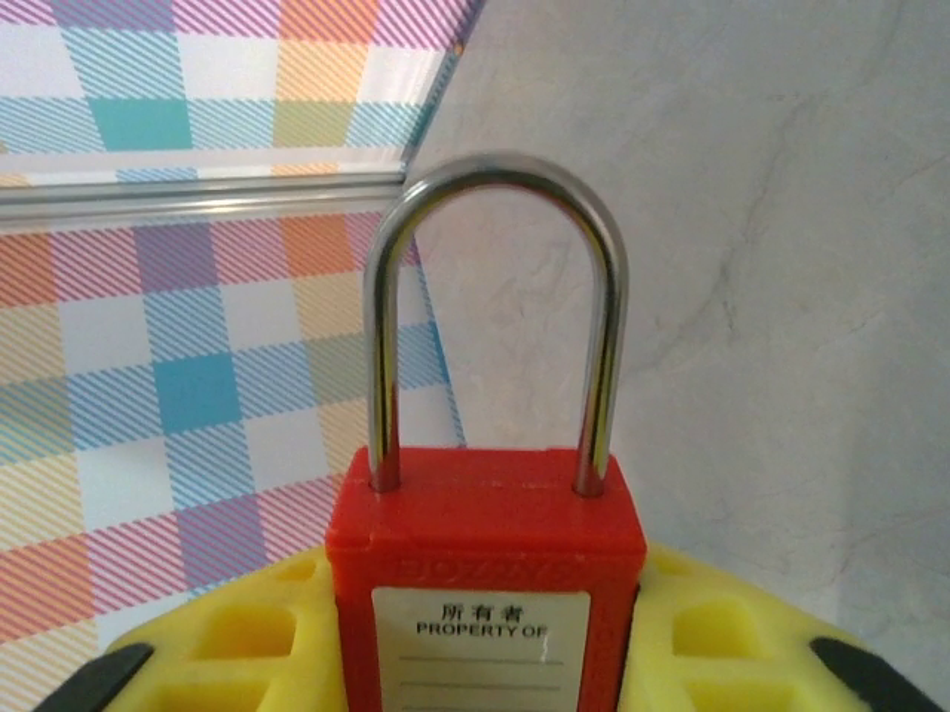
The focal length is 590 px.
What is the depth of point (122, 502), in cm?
63.4
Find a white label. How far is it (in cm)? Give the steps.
Pixel: (466, 651)
Endpoints: (379, 649), (584, 649)
Span in pixels = 584 − 379 = 205 px
True span ≈ 2.6 cm
Depth = focal length × true span / span in pixels = 590 × 2.6 / 205 = 7.5 cm
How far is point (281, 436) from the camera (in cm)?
70.7
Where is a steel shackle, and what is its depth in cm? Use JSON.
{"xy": [536, 177], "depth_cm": 6.6}
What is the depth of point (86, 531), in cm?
61.6
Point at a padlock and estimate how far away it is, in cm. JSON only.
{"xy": [486, 564], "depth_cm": 7.1}
